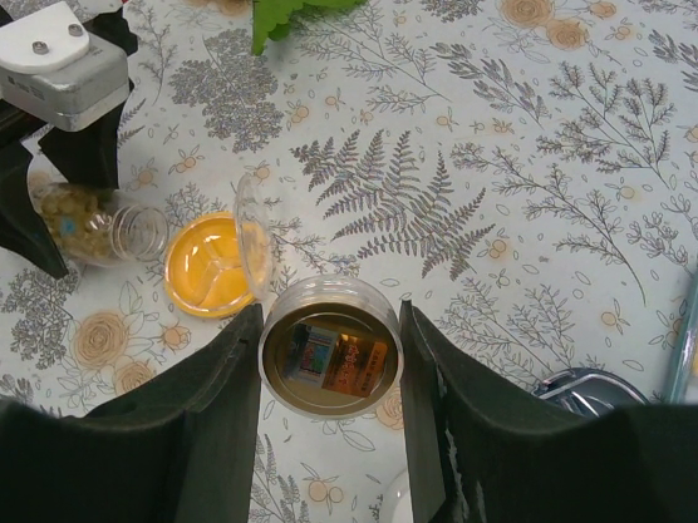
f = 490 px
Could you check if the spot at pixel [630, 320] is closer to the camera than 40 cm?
yes
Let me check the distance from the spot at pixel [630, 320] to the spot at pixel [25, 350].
I'd say 39.9 cm.
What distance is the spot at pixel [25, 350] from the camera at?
I'd say 33.8 cm.
